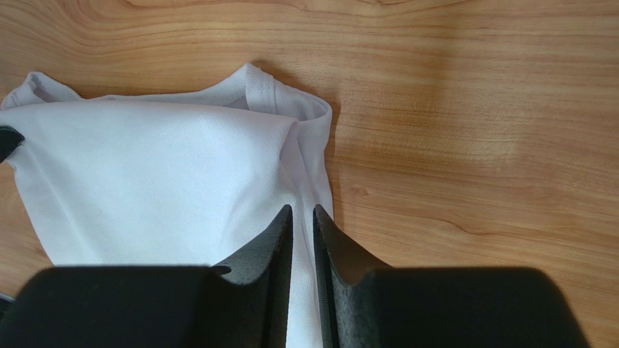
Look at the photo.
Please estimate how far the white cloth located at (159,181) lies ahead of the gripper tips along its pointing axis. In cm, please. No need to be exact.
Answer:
Approximately 3 centimetres
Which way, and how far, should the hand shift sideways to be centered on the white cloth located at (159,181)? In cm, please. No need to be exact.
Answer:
Left 9 centimetres
